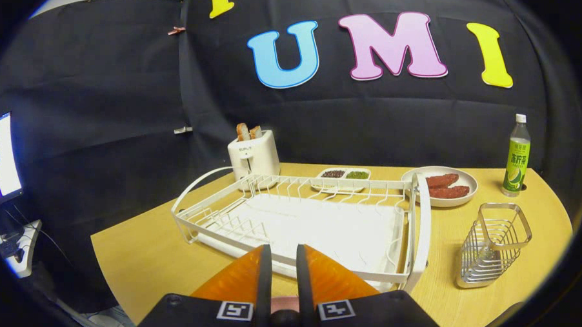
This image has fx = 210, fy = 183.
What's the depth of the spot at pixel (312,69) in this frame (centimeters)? 70.3 centimeters
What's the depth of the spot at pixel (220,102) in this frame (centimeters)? 92.8 centimeters
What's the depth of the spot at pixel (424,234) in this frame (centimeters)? 16.1 centimeters
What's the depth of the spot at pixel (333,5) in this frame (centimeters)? 56.6 centimeters
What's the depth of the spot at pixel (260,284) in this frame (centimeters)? 9.1 centimeters
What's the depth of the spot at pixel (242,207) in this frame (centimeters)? 50.0 centimeters
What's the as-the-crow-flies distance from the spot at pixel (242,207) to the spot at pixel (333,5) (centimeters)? 85.8 centimeters
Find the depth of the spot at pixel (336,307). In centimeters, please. 6.5 centimeters
